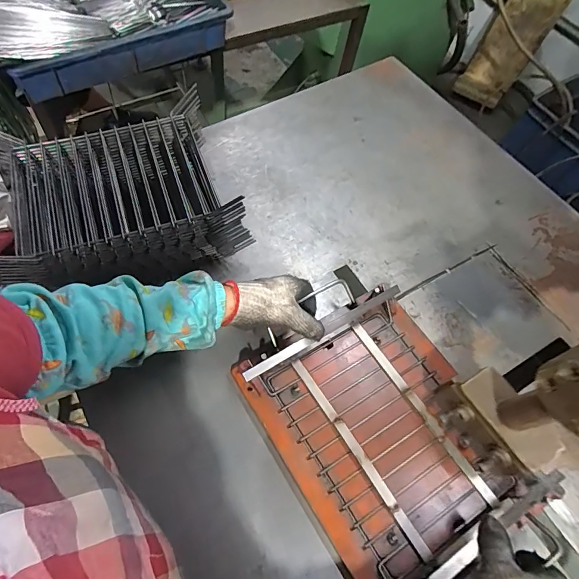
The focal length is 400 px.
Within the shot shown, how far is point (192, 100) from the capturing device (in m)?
0.56

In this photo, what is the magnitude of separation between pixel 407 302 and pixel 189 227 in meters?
0.32

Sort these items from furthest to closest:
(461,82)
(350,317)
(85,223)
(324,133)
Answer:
1. (461,82)
2. (324,133)
3. (85,223)
4. (350,317)

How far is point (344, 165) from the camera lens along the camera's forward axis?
69.3 cm

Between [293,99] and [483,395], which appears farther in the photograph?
[293,99]

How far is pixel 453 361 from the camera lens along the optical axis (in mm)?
557

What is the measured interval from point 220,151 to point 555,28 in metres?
2.02

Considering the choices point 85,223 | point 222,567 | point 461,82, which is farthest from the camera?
point 461,82

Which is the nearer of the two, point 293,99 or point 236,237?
point 236,237

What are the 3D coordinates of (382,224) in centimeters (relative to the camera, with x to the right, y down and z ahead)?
(14.0, -10.2, 64.9)

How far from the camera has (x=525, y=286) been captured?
2.059 feet

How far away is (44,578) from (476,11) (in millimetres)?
2710

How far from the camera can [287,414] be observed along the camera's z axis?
1.583ft

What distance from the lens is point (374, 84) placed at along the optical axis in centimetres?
80.4

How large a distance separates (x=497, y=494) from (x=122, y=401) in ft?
1.44

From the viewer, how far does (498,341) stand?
1.894 feet

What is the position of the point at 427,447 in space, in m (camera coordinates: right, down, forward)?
(0.156, 0.185, 0.489)

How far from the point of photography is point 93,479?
0.803 ft

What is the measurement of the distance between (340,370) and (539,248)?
0.39 metres

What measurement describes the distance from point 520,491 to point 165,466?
0.39 meters

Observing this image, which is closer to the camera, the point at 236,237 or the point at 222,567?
the point at 222,567

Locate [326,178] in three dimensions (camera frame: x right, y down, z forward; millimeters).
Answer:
(55, -184, 675)

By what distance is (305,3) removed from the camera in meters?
0.96
